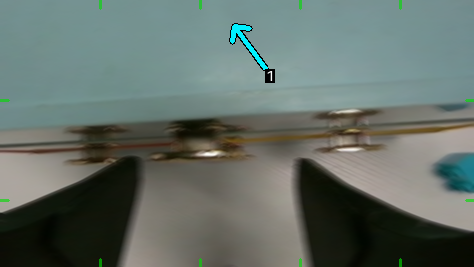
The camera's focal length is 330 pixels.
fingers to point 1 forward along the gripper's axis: 1.0 cm
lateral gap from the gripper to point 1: 0.7 cm right
